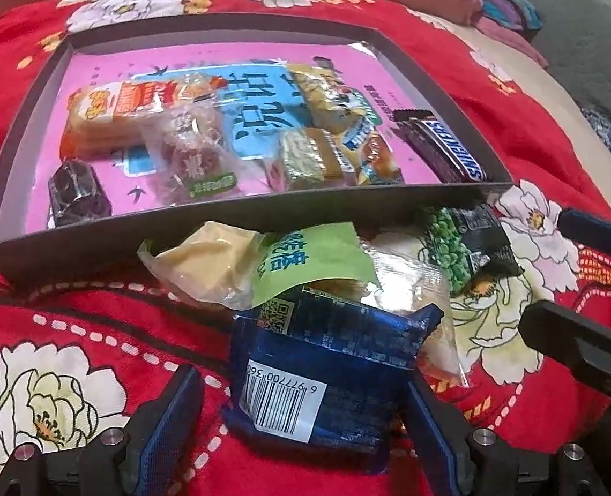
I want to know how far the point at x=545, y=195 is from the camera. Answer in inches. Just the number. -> 9.4
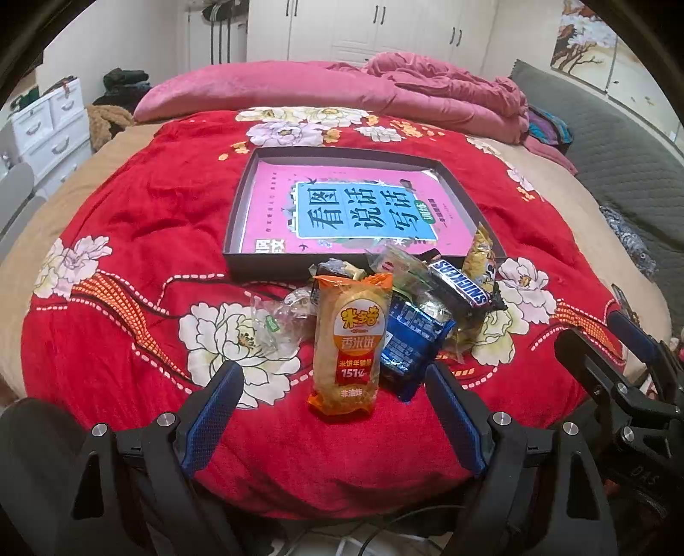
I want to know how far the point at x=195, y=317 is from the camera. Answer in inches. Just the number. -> 7.5
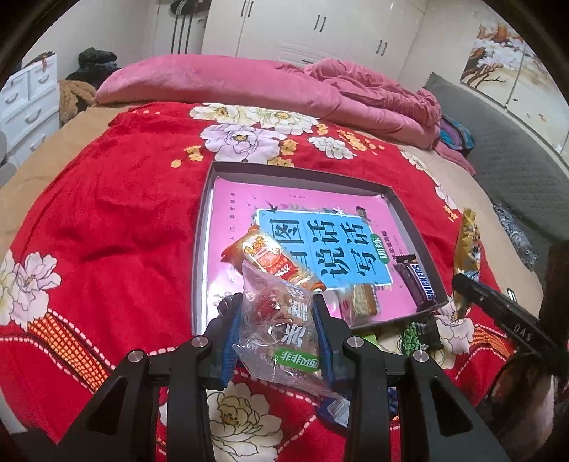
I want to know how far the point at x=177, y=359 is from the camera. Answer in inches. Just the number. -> 2.6
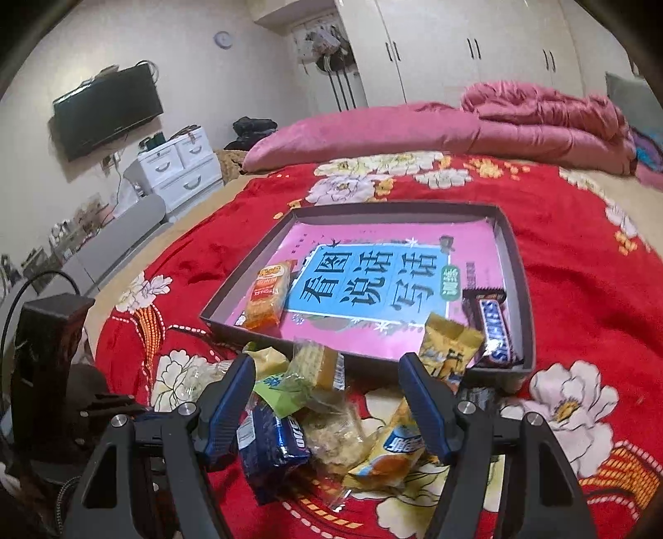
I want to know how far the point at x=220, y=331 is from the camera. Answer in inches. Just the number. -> 9.5
